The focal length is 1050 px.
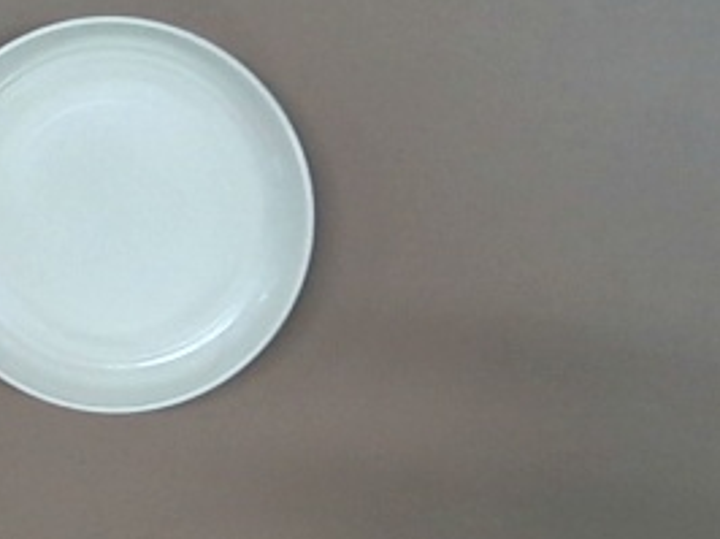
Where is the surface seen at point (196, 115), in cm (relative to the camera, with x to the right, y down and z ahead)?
(-8.2, -7.7, 52.1)

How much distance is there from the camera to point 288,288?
0.533 metres

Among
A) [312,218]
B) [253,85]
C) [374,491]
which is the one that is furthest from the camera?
[374,491]

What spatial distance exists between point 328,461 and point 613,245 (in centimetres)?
18.9

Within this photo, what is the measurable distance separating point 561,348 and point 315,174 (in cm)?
16.4

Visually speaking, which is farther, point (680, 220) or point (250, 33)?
point (680, 220)

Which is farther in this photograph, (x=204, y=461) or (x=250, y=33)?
(x=204, y=461)

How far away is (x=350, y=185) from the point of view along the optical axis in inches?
21.62

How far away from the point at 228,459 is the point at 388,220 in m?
0.155

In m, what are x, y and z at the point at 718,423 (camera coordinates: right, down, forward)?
(0.193, 0.085, 0.612)

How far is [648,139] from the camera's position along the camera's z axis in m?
0.571

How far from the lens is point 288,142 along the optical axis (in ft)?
1.689

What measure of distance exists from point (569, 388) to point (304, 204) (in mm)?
184

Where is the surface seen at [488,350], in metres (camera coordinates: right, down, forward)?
(0.066, 0.044, 0.581)

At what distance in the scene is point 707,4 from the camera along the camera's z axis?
560 mm

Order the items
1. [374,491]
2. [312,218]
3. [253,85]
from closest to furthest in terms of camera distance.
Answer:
[253,85]
[312,218]
[374,491]

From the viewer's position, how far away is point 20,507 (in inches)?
21.92

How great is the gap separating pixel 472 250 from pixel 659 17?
0.146m

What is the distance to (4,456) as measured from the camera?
1.800 ft

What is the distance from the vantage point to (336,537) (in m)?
0.590

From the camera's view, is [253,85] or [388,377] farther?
[388,377]

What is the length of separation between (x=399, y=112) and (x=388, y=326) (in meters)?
0.113

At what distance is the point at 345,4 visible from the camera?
1.737ft
